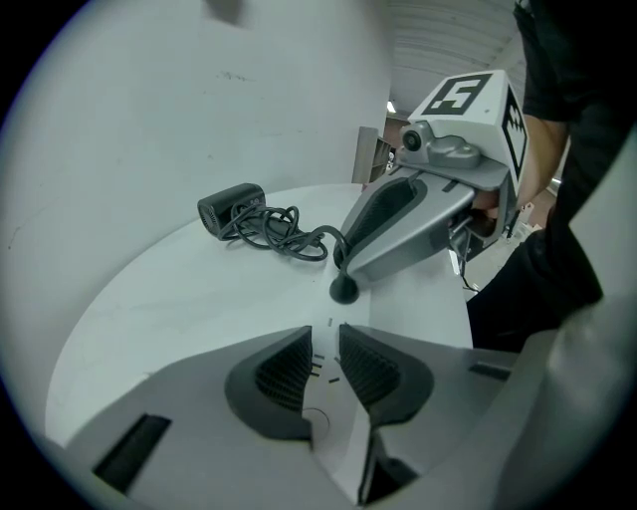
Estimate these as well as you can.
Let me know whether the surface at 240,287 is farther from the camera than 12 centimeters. Yep
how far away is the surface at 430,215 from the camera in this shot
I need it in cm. 8 centimeters
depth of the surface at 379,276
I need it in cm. 10 centimeters
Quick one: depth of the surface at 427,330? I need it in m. 0.14 meters
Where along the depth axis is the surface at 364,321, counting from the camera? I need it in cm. 15 centimeters
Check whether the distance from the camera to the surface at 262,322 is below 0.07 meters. Nope
